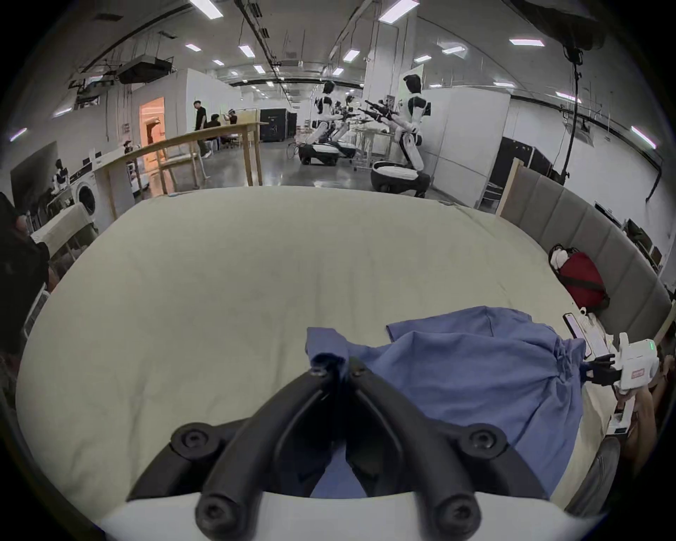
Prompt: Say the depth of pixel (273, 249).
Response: 40.2 centimetres

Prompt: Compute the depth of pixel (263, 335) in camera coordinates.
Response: 24.8 centimetres

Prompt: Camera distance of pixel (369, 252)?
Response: 43.2 centimetres

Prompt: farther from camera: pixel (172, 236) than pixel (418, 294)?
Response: yes

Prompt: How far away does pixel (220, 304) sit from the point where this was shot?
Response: 27.7 centimetres

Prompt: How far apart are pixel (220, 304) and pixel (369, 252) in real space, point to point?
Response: 31.1 centimetres

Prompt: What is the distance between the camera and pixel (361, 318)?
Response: 29.1 centimetres

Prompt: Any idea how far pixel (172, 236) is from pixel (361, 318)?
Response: 52.4 centimetres

